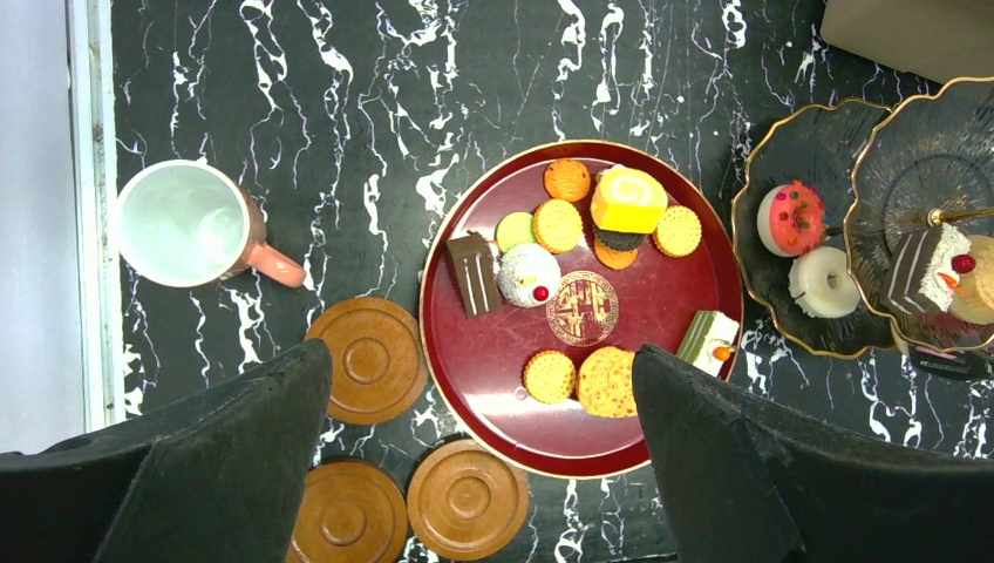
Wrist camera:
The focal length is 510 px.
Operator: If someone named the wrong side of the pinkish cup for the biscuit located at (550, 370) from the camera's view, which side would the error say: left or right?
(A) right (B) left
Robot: B
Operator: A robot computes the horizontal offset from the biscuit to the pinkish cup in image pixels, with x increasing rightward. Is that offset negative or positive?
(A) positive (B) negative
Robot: B
